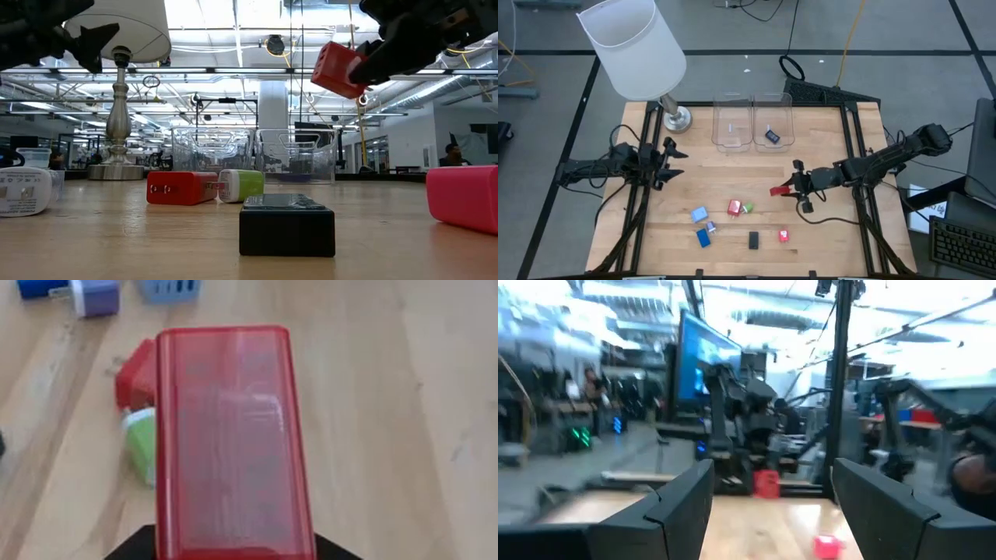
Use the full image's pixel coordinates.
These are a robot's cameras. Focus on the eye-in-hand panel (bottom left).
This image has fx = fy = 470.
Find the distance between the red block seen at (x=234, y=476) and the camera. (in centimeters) roughly 7.8 cm
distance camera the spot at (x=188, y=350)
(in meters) roughly 0.085 m
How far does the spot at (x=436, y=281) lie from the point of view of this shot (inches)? roughly 18.4 in
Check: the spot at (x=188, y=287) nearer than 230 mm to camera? no
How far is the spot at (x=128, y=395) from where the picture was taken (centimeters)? roughly 28.8 cm
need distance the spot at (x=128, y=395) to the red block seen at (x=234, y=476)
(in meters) roughly 0.224 m
